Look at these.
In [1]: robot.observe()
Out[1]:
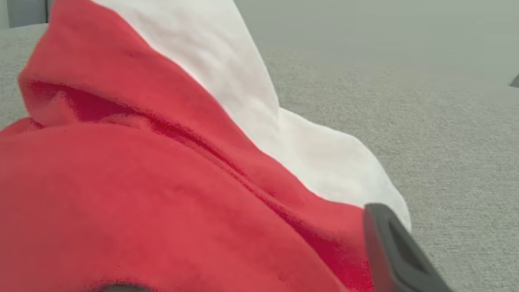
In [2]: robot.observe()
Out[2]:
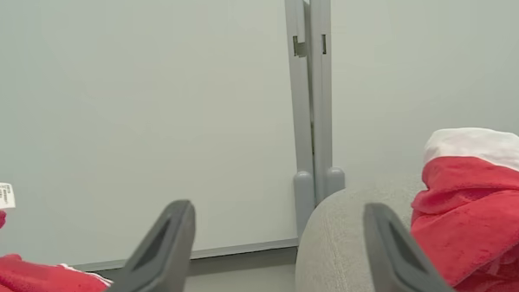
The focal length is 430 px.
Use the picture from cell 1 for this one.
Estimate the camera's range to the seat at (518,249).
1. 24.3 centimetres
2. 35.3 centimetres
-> 1
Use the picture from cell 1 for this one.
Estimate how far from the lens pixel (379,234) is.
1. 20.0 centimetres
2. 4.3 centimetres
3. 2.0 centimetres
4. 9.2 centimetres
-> 4
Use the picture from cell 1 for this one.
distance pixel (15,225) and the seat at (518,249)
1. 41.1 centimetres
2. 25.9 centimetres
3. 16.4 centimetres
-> 2
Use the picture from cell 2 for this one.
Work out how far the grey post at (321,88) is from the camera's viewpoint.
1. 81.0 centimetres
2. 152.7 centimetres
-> 1
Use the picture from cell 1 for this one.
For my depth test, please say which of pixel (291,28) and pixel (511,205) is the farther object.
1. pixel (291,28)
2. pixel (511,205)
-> 1
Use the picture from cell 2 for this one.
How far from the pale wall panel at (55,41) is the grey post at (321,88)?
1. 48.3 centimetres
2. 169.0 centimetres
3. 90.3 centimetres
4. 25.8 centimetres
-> 1
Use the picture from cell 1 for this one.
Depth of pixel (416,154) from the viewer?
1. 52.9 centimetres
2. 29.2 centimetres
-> 2
